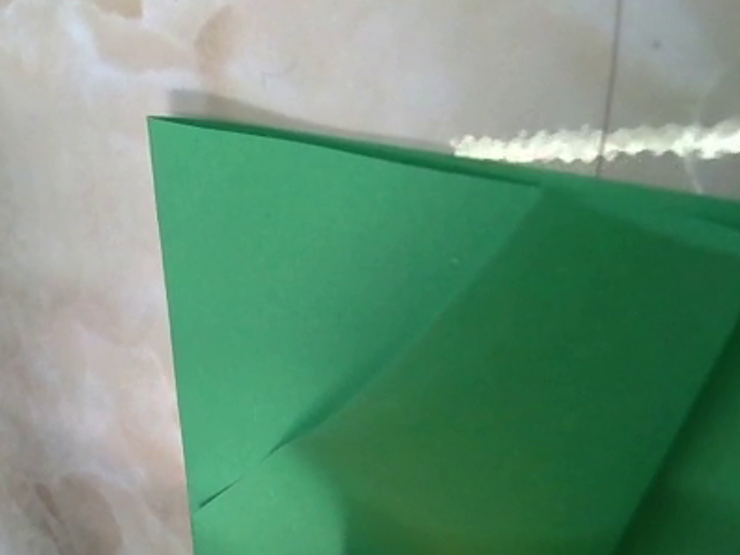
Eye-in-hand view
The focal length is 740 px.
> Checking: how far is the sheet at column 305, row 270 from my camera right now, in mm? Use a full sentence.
From the viewpoint of this photo, the sheet at column 305, row 270 is 83 mm away.
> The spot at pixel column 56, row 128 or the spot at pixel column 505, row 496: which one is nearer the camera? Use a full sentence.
In this photo, of the spot at pixel column 56, row 128 and the spot at pixel column 505, row 496, the one closer to the camera is the spot at pixel column 505, row 496.
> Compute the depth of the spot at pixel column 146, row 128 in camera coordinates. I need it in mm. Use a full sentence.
Measured from the camera, the spot at pixel column 146, row 128 is 99 mm away.
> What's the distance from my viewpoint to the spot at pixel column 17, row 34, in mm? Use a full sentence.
Along the camera's viewing axis, the spot at pixel column 17, row 34 is 116 mm out.
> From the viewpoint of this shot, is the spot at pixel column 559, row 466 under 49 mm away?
no
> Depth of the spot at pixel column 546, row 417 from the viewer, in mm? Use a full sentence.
From the viewpoint of this photo, the spot at pixel column 546, row 417 is 67 mm away.
